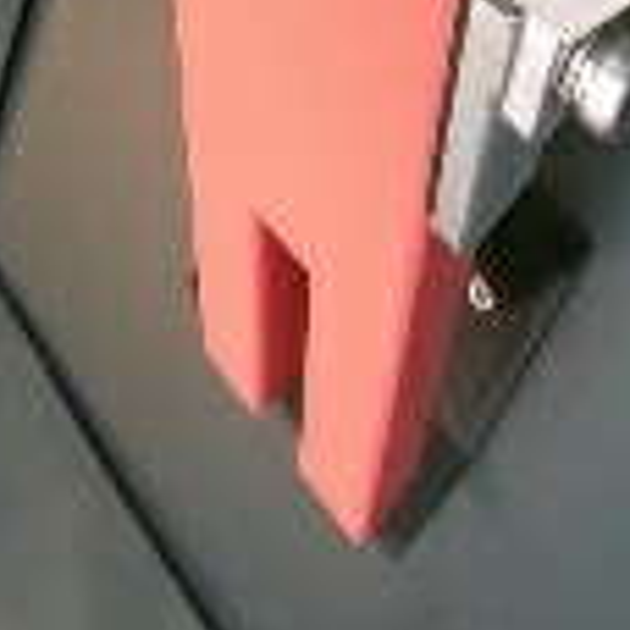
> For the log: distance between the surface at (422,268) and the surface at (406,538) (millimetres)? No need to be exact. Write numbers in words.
one hundred eighty-nine millimetres
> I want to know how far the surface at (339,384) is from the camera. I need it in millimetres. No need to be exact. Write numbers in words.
one hundred ninety-four millimetres
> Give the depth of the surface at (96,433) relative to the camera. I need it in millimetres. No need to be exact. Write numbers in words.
four hundred sixty-six millimetres
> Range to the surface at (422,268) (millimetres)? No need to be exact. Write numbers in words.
one hundred forty-seven millimetres
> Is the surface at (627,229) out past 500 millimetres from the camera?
no
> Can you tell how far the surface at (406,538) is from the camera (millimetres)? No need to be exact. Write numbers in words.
three hundred twenty-four millimetres
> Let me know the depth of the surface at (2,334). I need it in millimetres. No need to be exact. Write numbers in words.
four hundred eighty-one millimetres
